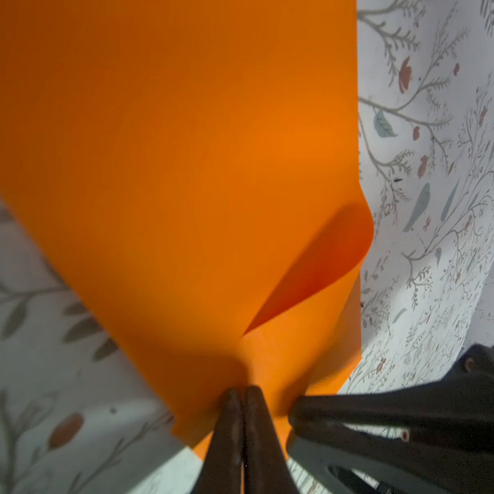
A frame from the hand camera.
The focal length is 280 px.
[request] For alignment with the thin bright orange paper sheet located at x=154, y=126, how should the TCP move across and up or down in its own frame?
[reply] Left 2 cm / up 8 cm
